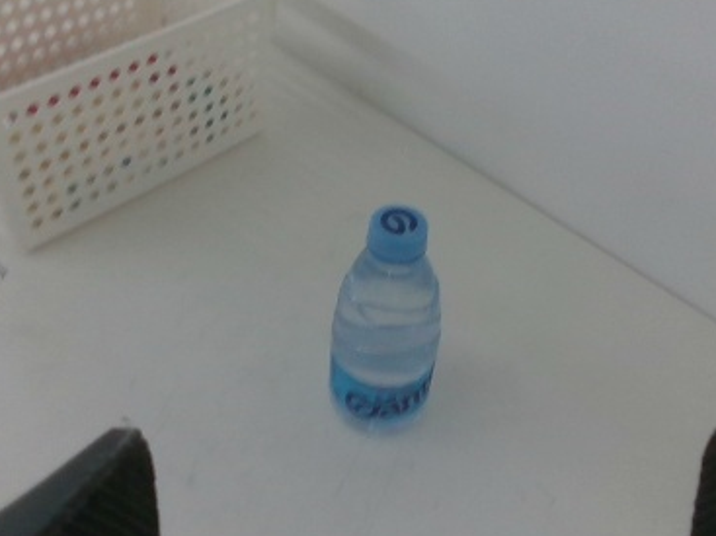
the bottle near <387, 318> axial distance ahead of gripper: 332 mm
